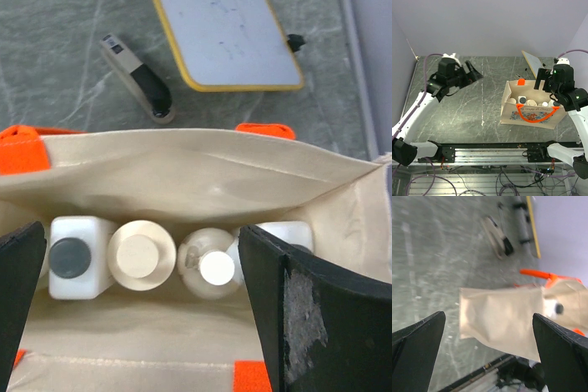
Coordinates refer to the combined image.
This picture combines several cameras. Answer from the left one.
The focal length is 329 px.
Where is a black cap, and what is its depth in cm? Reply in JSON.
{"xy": [74, 257], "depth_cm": 28.0}
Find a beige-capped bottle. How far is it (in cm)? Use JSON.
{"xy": [141, 255], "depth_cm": 30.1}
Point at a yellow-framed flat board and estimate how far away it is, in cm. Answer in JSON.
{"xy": [227, 37], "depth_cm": 38.8}
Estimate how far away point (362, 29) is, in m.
0.50
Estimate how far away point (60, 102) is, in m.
0.49
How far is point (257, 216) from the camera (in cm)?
32.4
